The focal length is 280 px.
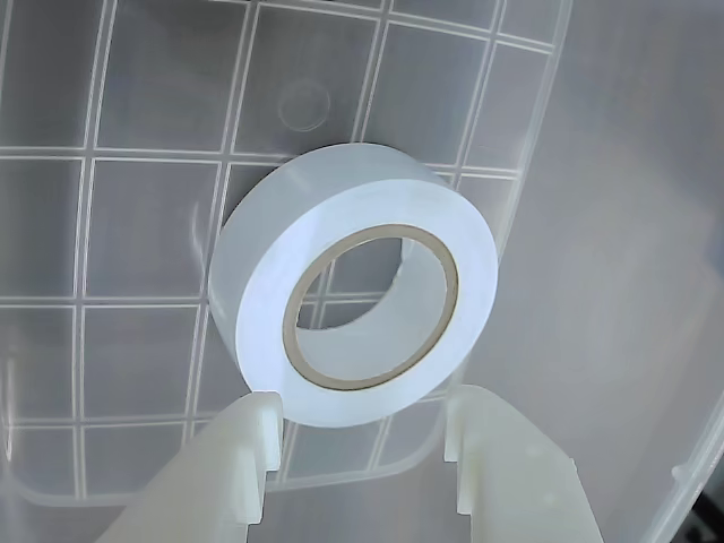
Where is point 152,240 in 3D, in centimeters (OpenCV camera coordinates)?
(-16.5, -2.5, 22.7)

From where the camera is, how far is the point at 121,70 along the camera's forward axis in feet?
0.629

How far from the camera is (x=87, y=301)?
0.229 meters

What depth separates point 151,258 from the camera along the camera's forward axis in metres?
0.231

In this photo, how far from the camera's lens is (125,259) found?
0.745ft

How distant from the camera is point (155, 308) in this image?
0.242 m

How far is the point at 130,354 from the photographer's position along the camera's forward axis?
249 mm

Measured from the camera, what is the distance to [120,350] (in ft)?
0.807

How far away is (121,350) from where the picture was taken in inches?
9.69

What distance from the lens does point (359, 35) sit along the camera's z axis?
21.6cm
